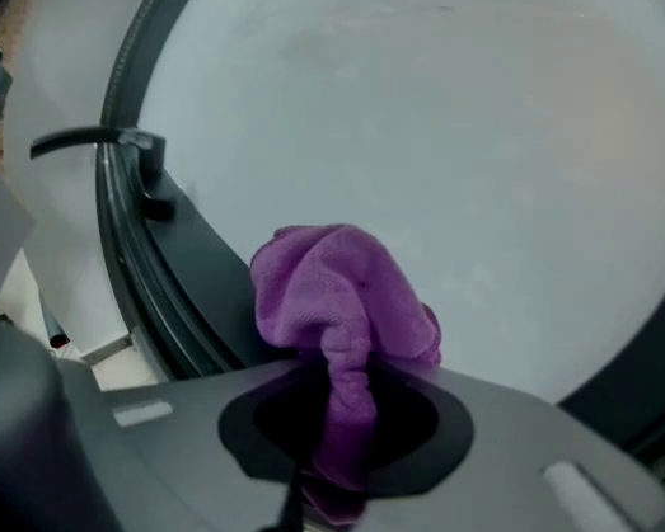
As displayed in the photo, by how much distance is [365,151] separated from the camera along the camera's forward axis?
117 mm

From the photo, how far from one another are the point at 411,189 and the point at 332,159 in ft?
0.193

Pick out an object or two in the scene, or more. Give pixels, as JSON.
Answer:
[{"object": "pale glass", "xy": [452, 102]}, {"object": "purple cloth", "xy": [342, 296]}, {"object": "dark window handle", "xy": [76, 136]}]

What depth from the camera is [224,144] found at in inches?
6.11

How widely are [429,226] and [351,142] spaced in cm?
7.9

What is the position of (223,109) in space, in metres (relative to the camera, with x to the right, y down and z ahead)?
(-0.117, -0.159, 0.151)

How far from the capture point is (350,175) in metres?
0.122

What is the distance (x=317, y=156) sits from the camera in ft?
0.417

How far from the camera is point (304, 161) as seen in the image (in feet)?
0.427

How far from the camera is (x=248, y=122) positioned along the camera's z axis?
0.142m

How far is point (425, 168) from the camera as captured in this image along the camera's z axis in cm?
10.7

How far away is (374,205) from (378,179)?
18 millimetres

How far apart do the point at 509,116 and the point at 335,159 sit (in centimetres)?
13.3

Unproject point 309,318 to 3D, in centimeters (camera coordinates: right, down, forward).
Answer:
(-1.0, 2.3, 8.5)

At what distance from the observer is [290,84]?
0.127 meters
